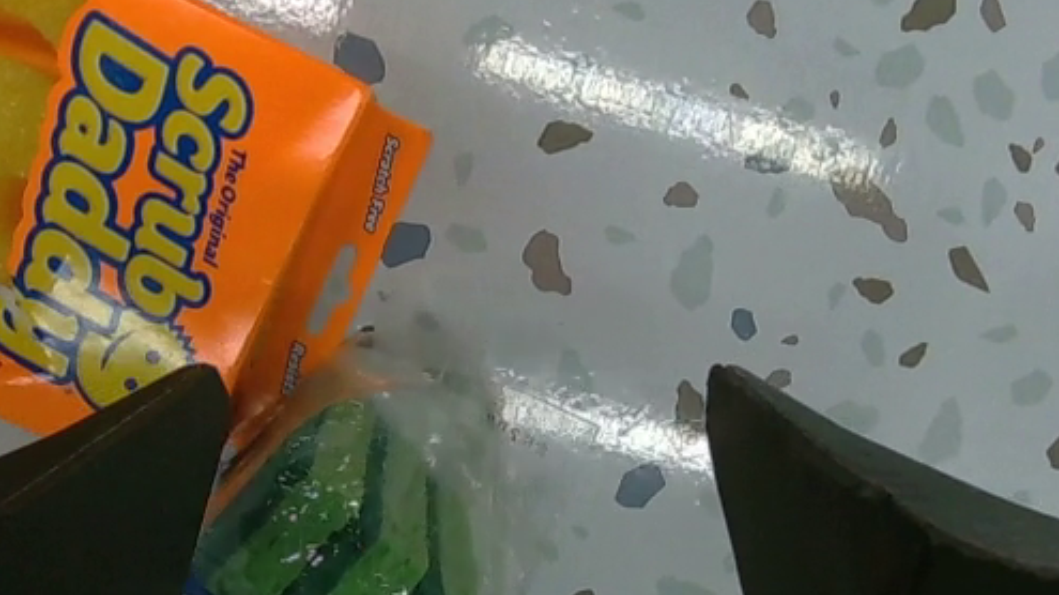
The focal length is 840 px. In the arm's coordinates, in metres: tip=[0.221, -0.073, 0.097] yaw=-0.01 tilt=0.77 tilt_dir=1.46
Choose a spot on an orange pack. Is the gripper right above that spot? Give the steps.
Orange pack: at (206, 170)
Spot straight below the gripper: (443, 311)
Gap right in the image ≈ -0.053 m
Gap up in the image ≈ 0.038 m
Image right, in the arm's axes = (cos(yaw), sin(yaw)) = (cos(-0.01), sin(-0.01)) = (1.000, -0.010)
Image up, in the arm's axes = (-sin(yaw), cos(yaw)) = (0.010, 1.000)
Move = gap right × image right + gap up × image up = -0.053 × (1.000, -0.010) + 0.038 × (0.010, 1.000) = (-0.053, 0.039) m
Goal = tip + move = (0.221, -0.073) + (-0.053, 0.039) = (0.168, -0.034) m
Distance to move = √((-0.053)² + 0.039²) = 0.066 m
Lined up (within 0.02 m)? 0.066 ≥ 0.02, so no
